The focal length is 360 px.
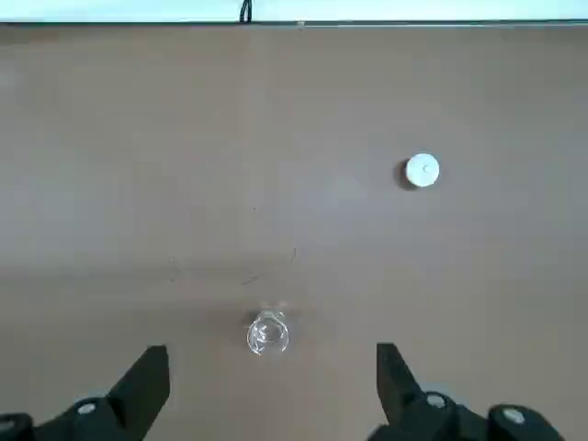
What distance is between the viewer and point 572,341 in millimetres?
581

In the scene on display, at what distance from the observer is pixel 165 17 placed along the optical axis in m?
0.587

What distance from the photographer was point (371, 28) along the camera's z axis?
0.589 metres

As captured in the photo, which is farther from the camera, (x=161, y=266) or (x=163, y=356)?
(x=161, y=266)

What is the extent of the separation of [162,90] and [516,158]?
23.52 inches

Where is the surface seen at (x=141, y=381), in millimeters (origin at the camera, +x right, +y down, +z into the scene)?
(-50, 52, 115)

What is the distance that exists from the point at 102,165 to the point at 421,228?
1.746ft

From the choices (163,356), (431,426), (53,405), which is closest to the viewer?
(431,426)

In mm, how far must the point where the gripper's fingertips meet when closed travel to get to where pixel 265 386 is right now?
474

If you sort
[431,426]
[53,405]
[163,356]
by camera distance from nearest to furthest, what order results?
[431,426], [163,356], [53,405]

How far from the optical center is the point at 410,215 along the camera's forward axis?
58.4 centimetres

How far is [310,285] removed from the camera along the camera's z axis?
581 mm

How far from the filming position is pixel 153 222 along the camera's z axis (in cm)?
57.9

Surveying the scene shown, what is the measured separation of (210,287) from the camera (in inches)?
22.78

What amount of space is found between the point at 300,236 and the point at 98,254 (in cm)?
33.1

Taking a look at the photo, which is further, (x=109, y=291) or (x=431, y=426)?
(x=109, y=291)

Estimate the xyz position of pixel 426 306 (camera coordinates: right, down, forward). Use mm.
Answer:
(216, 138, 581)

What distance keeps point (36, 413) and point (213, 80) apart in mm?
613

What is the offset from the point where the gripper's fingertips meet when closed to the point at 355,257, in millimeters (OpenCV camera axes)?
(106, 4, 426)

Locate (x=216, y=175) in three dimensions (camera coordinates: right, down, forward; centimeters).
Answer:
(-12.9, -7.5, 58.1)

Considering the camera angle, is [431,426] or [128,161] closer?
[431,426]

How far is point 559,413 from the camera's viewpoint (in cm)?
57.9

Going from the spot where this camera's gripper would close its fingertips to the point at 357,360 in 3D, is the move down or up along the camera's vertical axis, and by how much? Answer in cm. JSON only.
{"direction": "down", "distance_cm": 17.2}

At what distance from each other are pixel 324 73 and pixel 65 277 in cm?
54.0

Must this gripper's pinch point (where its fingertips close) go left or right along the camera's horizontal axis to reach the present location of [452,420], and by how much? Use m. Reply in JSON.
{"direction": "right", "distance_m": 0.048}

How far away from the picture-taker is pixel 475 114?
58.7cm

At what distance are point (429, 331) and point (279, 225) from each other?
300 mm
